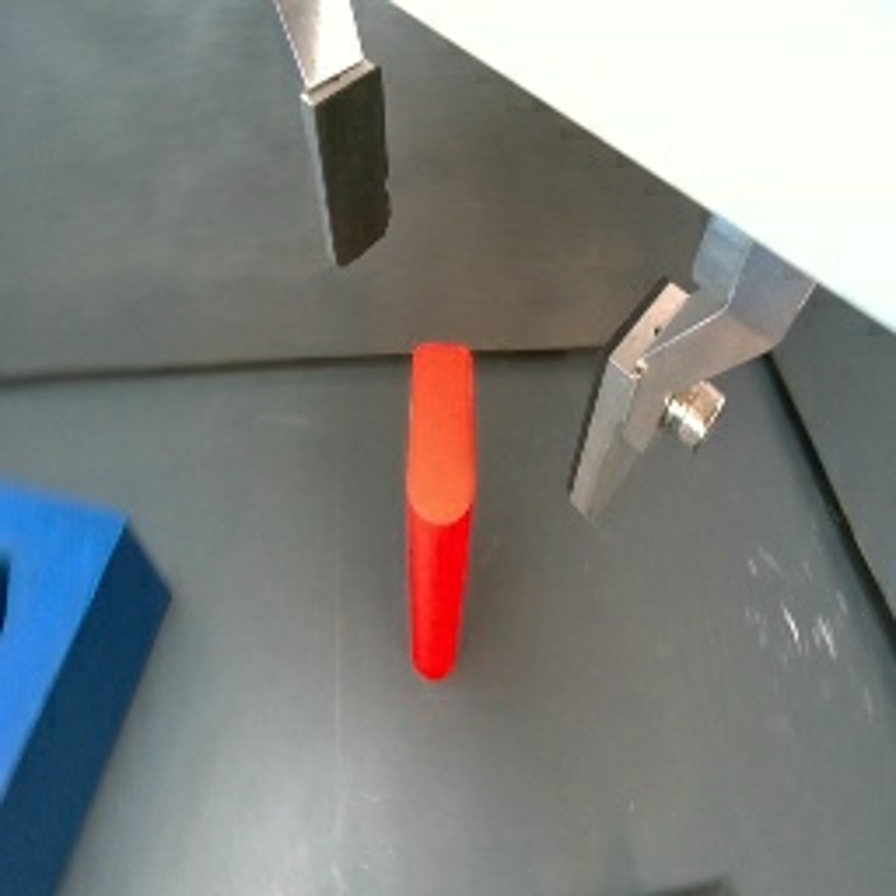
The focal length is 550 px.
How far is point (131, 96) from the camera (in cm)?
27.7
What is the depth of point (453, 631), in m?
0.208
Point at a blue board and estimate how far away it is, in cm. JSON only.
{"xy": [85, 607], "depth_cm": 19.3}
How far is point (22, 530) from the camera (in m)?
0.206
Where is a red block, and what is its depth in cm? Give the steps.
Pixel: (442, 428)
Opposite edges: (407, 511), (470, 511)
Span in pixels = 470 − 407 = 63 px
True span ≈ 1.8 cm
Depth = focal length × true span ÷ span in pixels = 550 × 1.8 ÷ 63 = 15.7 cm
